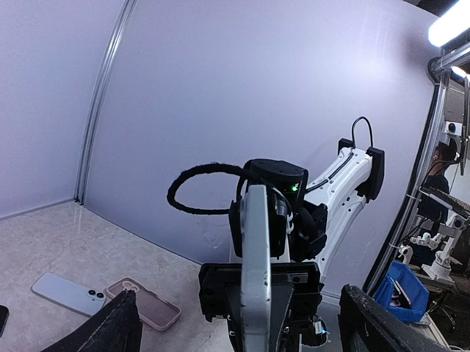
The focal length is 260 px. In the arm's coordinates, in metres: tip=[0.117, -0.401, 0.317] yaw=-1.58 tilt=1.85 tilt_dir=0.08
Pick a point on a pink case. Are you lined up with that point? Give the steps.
Pink case: at (157, 312)
Going straight down, the gripper lands at: (238, 304)
Offset right in the image ≈ -0.072 m
Offset up in the image ≈ 0.309 m, after correcting for the viewing angle (in raw pixels, the point is below the landing spot)
Image right, in the arm's axes = (cos(yaw), sin(yaw)) = (cos(-1.58), sin(-1.58)) = (-0.009, -1.000)
Image up, in the arm's axes = (-sin(yaw), cos(yaw)) = (1.000, -0.009)
Move = offset right × image right + offset up × image up = -0.072 × (-0.009, -1.000) + 0.309 × (1.000, -0.009) = (0.310, 0.069) m
Goal = tip + move = (0.117, -0.401) + (0.310, 0.069) = (0.427, -0.332) m
Distance to move = √(0.310² + 0.069²) = 0.318 m
Lined up (within 0.02 m)? 0.318 ≥ 0.02, so no
